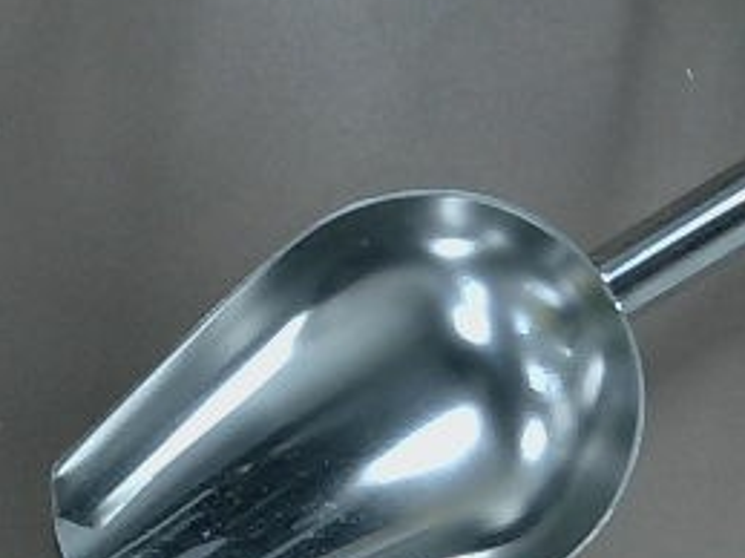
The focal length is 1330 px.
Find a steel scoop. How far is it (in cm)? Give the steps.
Location: (395, 430)
Opposite edges: (389, 195), (637, 447)
Apparent span = √((637 - 389)² + (447 - 195)²) = 354 px
True span ≈ 8.0 cm
Depth = focal length × true span / apparent span = 1330 × 8.0 / 354 = 30.1 cm
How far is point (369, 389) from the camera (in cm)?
31.6
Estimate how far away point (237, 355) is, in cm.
31.6
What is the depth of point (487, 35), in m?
0.349
